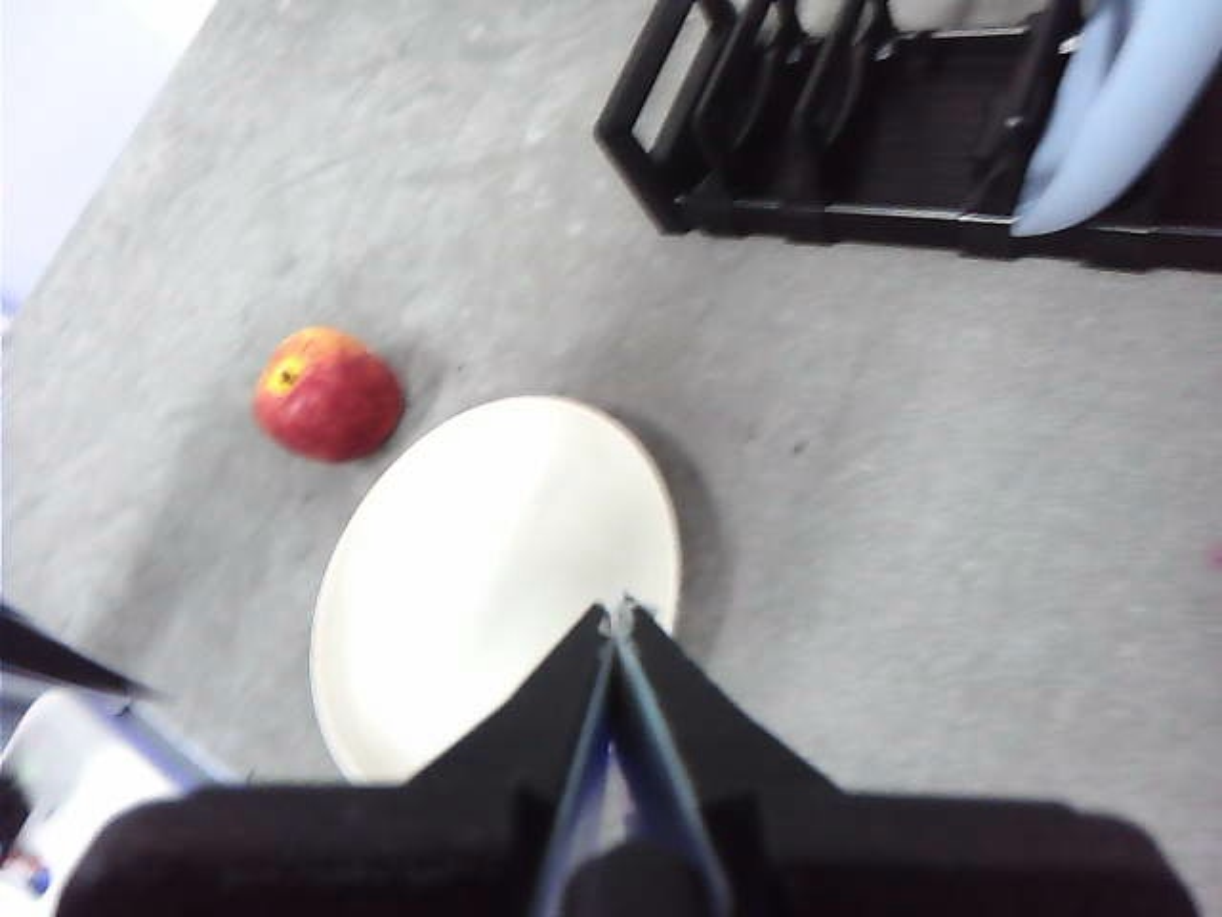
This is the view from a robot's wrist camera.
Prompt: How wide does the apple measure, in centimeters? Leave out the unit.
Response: 7.4

